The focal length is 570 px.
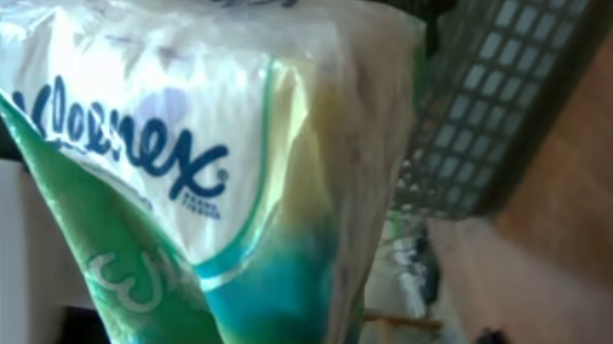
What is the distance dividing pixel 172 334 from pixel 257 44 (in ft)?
0.293

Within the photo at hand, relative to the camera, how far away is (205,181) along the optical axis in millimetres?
64

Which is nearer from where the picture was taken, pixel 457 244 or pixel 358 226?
pixel 358 226

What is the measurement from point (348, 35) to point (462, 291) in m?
0.674

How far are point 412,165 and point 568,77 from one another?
19.6 cm

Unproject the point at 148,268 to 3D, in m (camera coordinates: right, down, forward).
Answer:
(-0.035, 0.021, 0.125)

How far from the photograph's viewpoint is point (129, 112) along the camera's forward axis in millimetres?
67

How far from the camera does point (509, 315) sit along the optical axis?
598mm

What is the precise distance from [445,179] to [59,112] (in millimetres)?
625

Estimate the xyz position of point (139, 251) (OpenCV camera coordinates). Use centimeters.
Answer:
(-3.6, 1.7, 12.3)

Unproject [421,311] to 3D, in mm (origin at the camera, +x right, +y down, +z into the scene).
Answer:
(157, 191, 780)

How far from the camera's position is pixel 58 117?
75 mm

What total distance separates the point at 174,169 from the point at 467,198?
65.7 centimetres

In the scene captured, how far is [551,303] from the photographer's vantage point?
543mm

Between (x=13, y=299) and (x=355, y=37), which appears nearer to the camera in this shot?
(x=355, y=37)

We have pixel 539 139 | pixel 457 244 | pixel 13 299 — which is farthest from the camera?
pixel 457 244

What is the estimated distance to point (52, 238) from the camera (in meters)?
0.365

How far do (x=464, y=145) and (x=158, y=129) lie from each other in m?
0.613

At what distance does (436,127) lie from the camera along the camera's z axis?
62.9 cm

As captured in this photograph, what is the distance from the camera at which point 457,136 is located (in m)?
0.638

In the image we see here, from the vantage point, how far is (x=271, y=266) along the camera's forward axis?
6.5 centimetres

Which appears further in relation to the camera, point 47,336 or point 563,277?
point 563,277

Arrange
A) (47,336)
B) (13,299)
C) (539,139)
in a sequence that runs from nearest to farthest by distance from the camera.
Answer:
(13,299) → (47,336) → (539,139)
